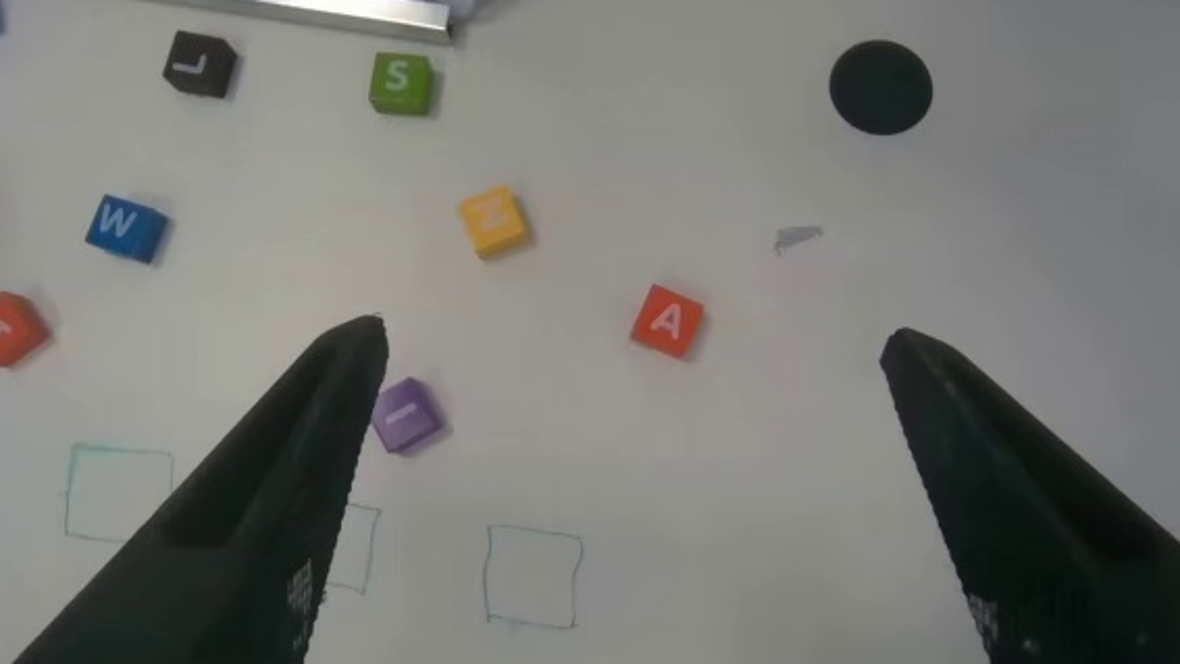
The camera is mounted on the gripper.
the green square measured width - 0.03 m.
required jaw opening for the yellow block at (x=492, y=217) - 0.03 m.
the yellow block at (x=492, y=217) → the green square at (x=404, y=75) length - 0.10 m.
